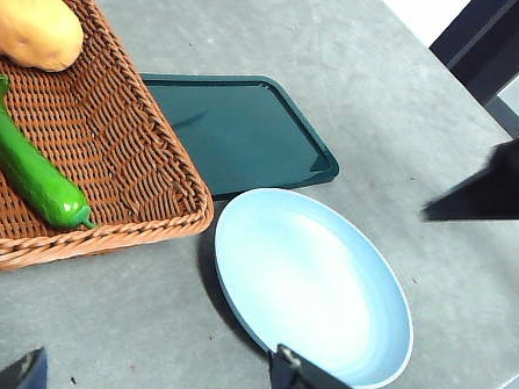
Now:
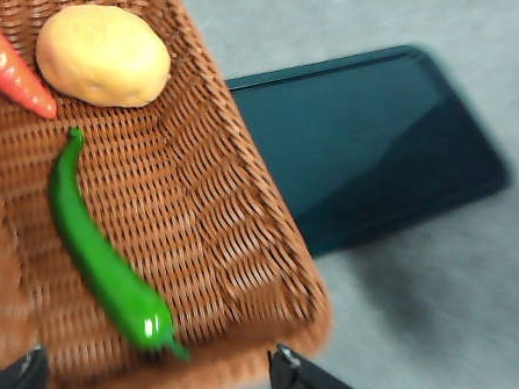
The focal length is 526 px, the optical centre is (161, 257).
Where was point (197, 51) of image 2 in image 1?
[106, 31]
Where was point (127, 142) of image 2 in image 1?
[45, 96]
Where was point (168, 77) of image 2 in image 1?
[81, 51]
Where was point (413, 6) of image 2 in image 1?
[263, 56]
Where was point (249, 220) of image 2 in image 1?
[148, 147]
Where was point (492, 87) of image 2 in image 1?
[322, 114]
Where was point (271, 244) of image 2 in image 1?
[165, 162]
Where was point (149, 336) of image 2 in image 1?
[67, 210]
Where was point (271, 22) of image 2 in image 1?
[158, 46]
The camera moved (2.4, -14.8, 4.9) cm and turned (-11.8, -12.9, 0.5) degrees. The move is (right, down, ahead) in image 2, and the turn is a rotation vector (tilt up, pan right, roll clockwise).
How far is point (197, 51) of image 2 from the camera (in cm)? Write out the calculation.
Match in image 1: (106, 31)
Lens distortion: small
Corrected for the turn = (106, 31) rotated by (11.8, 12.9, -0.5) degrees = (223, -113)
Shift in y = -113 - 51 = -164 px
Pixels from centre = -113 - 257 = -370 px
Depth = (focal length * move down - pixels from centre * move ahead) / shift = (526 * (-14.8) - (-370) * 4.9) / (-164) = (-7784.8 - (-1813)) / (-164) = -5971.8 / (-164) = 36.4 cm
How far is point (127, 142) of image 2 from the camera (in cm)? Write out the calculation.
Match in image 1: (45, 96)
Lens distortion: small
Corrected for the turn = (45, 96) rotated by (11.8, 12.9, -0.5) degrees = (159, -26)
Shift in y = -26 - 142 = -168 px
Pixels from centre = -26 - 257 = -283 px
Depth = (focal length * move down - pixels from centre * move ahead) / shift = (526 * (-14.8) - (-283) * 4.9) / (-168) = (-7784.8 - (-1386.7)) / (-168) = -6398.1 / (-168) = 38.1 cm
